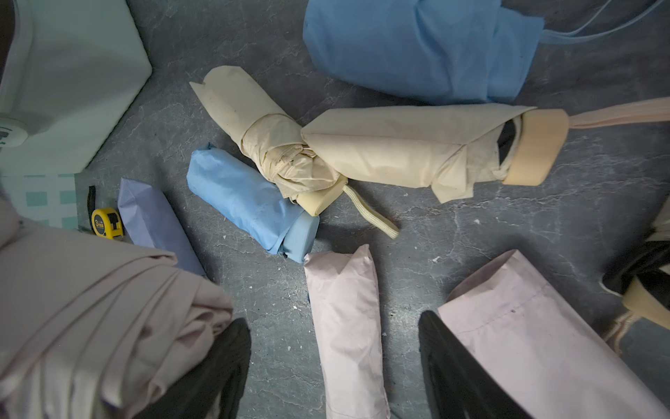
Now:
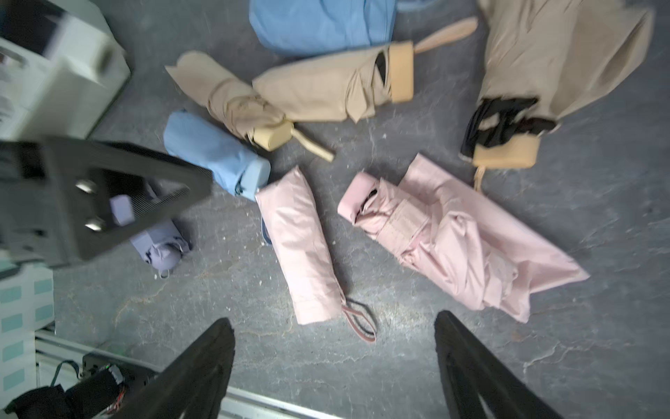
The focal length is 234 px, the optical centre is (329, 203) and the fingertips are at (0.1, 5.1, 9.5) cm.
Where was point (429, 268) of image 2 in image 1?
out of view
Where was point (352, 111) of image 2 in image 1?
[441, 190]
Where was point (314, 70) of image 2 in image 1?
[394, 129]
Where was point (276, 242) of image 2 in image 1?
[323, 339]
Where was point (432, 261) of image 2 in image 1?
out of view
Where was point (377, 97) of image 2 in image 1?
[482, 175]
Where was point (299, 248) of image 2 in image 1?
[351, 357]
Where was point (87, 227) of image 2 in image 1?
out of view
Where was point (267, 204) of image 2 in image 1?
[321, 289]
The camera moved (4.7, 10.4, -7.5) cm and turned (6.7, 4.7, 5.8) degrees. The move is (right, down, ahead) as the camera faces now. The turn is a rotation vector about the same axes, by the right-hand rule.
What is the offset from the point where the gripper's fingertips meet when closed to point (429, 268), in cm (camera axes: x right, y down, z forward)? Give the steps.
In image 1: out of view, so can't triangulate
Depth ≈ 22.7 cm
Right of the camera ≈ 9.7 cm
Down from the camera ≈ 5.9 cm
Offset = (right, down, depth) - fingertips = (9.7, 5.9, 22.7) - (0.1, 5.1, 9.5) = (9.6, 0.8, 13.2) cm
Between the fingers? no
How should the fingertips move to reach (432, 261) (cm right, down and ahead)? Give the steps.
In image 1: out of view, so can't triangulate
Depth ≈ 22.2 cm
Right of the camera ≈ 9.8 cm
Down from the camera ≈ 5.2 cm
Offset = (right, down, depth) - fingertips = (9.8, 5.2, 22.2) - (0.1, 5.1, 9.5) = (9.7, 0.1, 12.7) cm
Between the fingers? no
